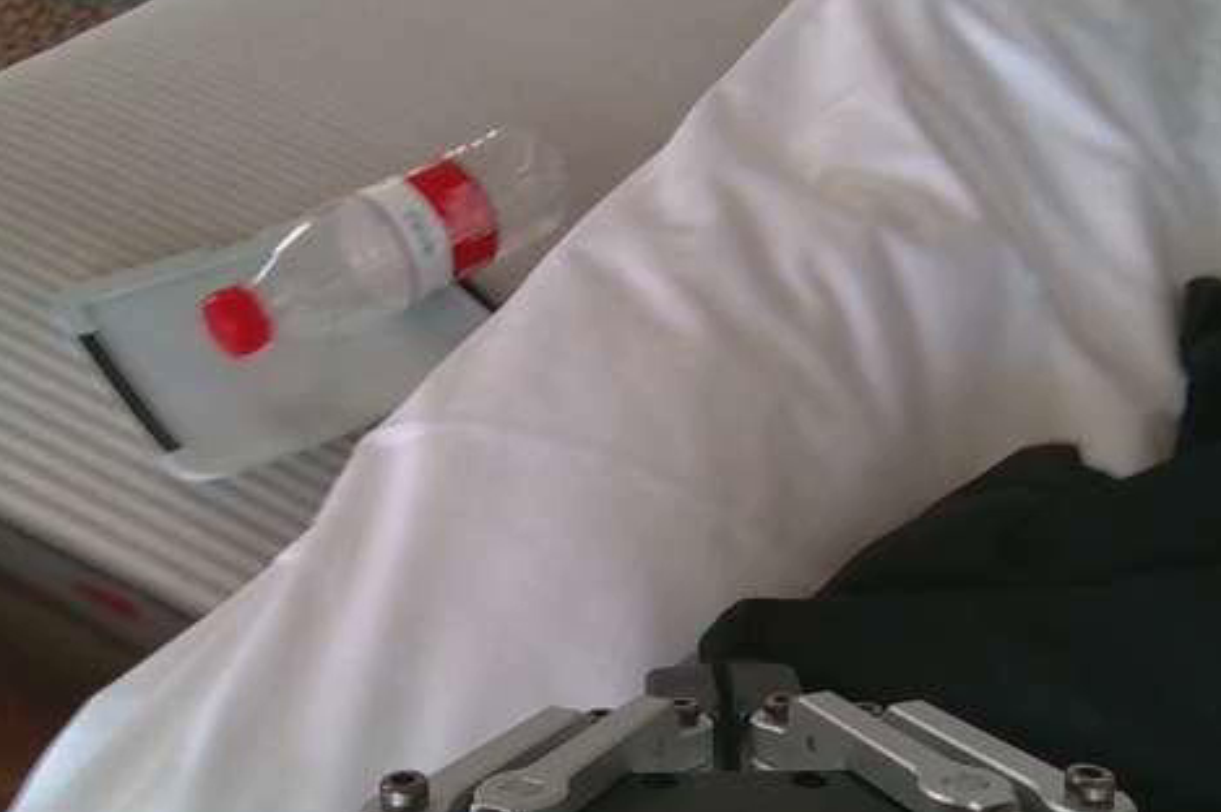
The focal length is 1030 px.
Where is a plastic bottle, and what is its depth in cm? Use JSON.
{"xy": [412, 232], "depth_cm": 50.4}
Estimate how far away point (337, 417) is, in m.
0.479
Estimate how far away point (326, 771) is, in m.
0.207
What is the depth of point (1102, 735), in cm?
23.3
